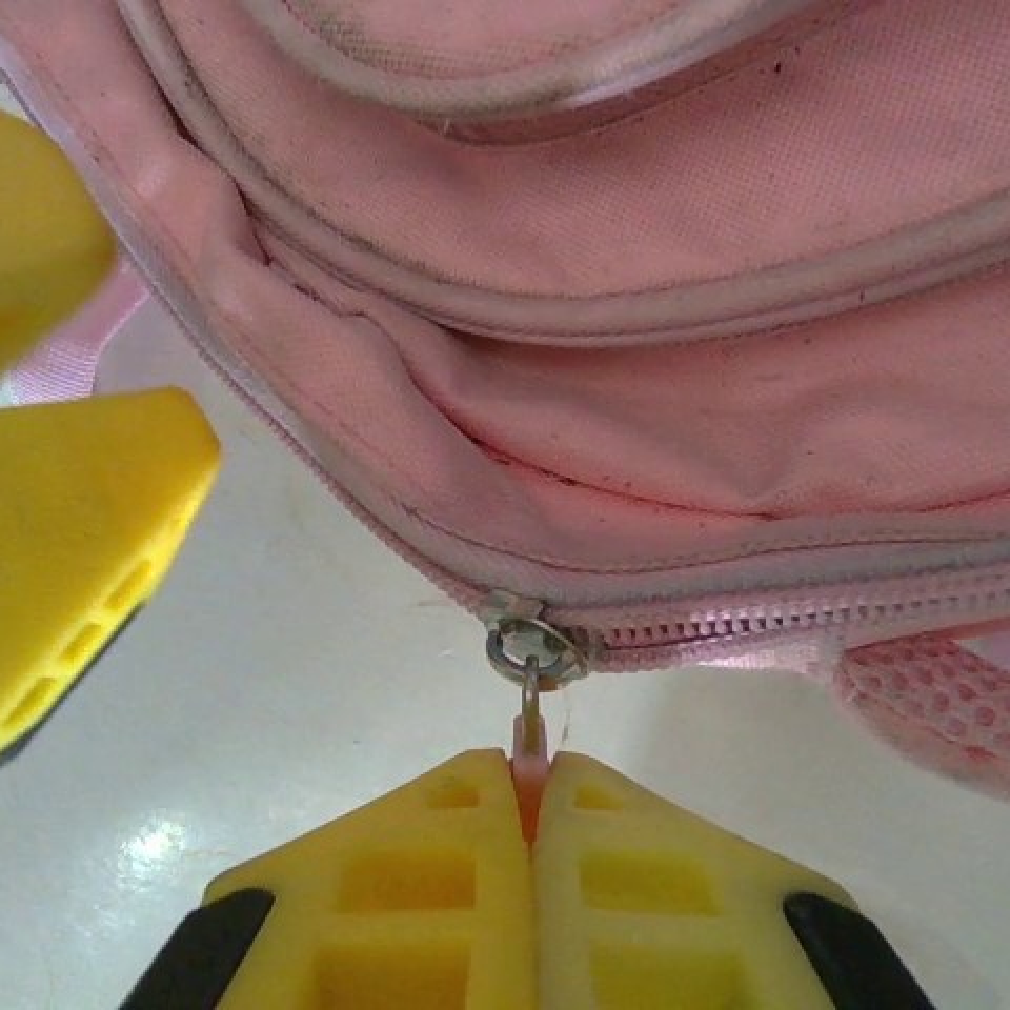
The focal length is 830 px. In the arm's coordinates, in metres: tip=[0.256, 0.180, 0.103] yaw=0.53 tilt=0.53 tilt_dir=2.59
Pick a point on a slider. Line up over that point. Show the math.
Slider: pixel (527, 638)
Spot straight below the gripper: (634, 663)
Gap right in the image ≈ -0.008 m
Gap up in the image ≈ 0.014 m
Image right, in the arm's axes = (cos(yaw), sin(yaw)) = (cos(0.53), sin(0.53)) = (0.863, 0.506)
Image up, in the arm's axes = (-sin(yaw), cos(yaw)) = (-0.506, 0.863)
Move = gap right · image right + gap up · image up = -0.008 · (0.863, 0.506) + 0.014 · (-0.506, 0.863) = (-0.014, 0.008) m
Goal = tip + move = (0.256, 0.180) + (-0.014, 0.008) = (0.242, 0.188) m
Length of the move = √((-0.014)² + 0.008²) = 0.016 m
Already lined up (within 0.02 m)? 0.016 < 0.02, so yes
